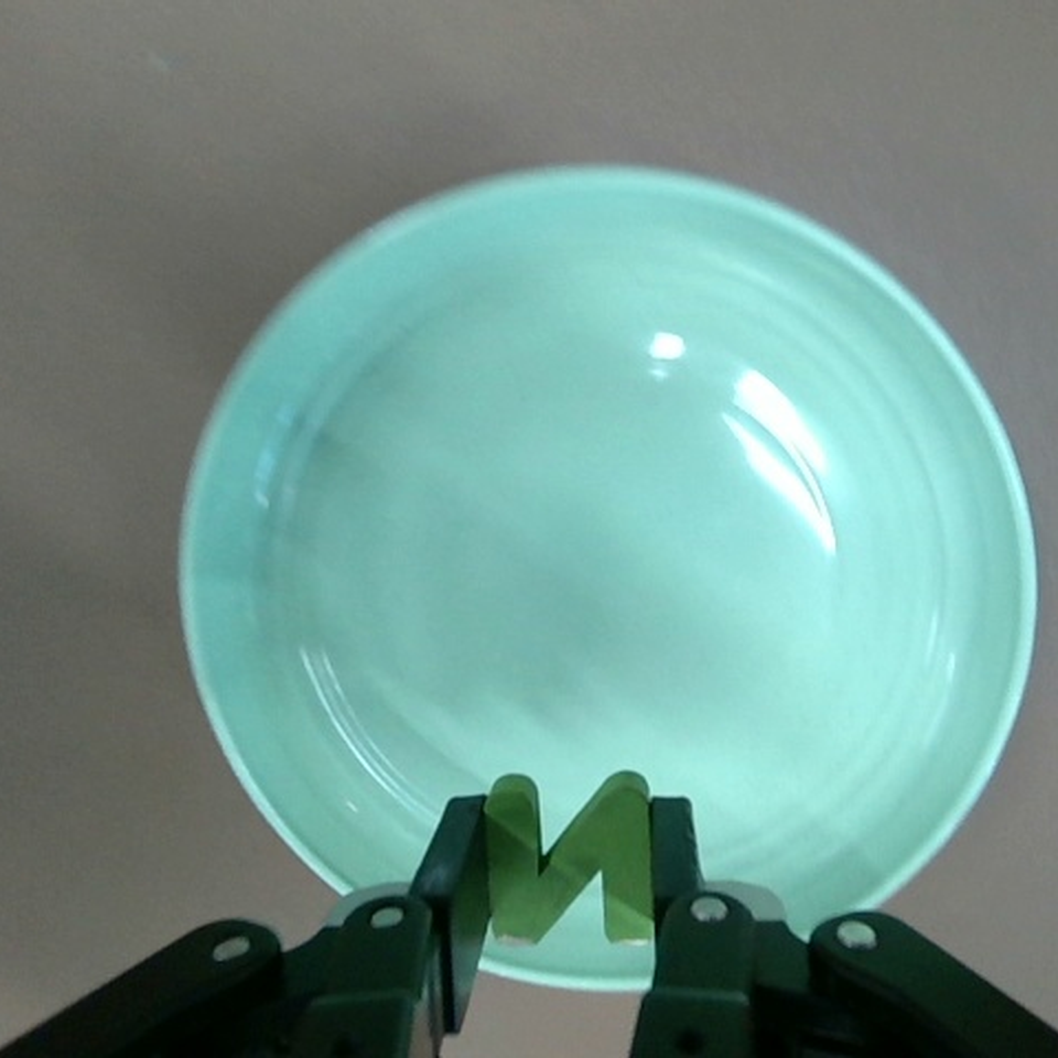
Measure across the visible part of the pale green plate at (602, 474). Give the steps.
Physical size ≈ 19.4 cm
Edge pixels: (188, 503), (1032, 576)
Size in pixels = √((1032 − 188)² + (576 − 503)²) = 847 px
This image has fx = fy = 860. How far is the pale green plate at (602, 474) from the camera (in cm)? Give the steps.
Distance from the camera = focal length × physical size ÷ size in pixels = 860 × 19.4 ÷ 847 = 19.7 cm
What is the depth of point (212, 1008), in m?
0.10
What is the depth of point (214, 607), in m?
0.21
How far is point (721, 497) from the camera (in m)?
0.21
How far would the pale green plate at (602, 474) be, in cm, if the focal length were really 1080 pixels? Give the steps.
Distance from the camera = focal length × physical size ÷ size in pixels = 1080 × 19.4 ÷ 847 = 24.7 cm
